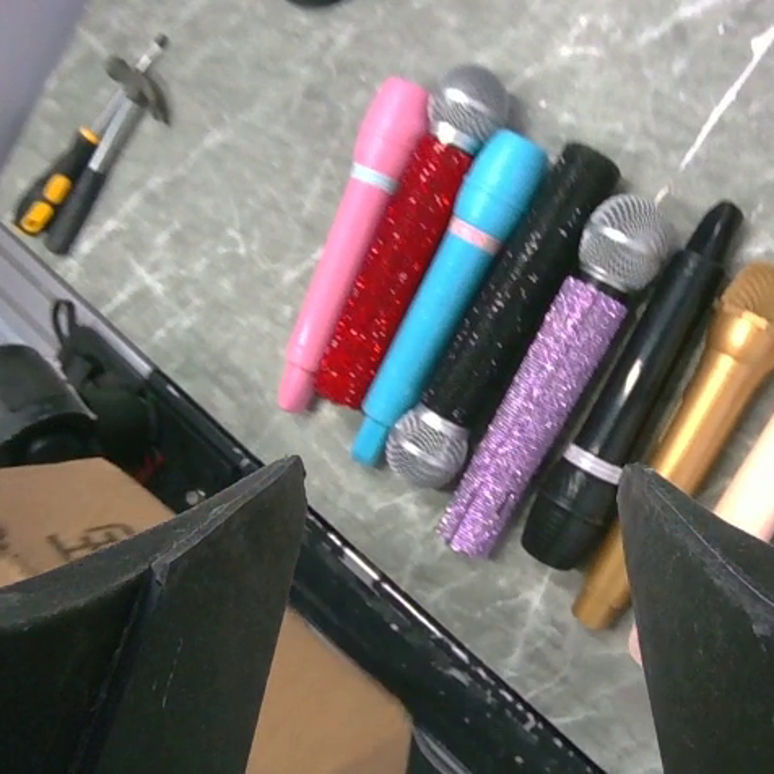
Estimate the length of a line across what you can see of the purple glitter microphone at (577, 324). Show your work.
Real size ≈ 23.7 cm
Endpoints: (449, 544), (649, 202)
Size in pixels = √((649 − 449)² + (544 − 202)²) = 396 px
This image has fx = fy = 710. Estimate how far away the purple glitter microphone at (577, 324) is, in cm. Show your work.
Depth = focal length × real size ÷ size in pixels = 710 × 23.7 ÷ 396 = 42.5 cm
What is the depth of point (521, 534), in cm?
46.3
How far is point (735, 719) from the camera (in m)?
0.078
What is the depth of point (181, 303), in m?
0.555
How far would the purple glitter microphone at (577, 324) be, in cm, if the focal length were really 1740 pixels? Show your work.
Depth = focal length × real size ÷ size in pixels = 1740 × 23.7 ÷ 396 = 104.1 cm
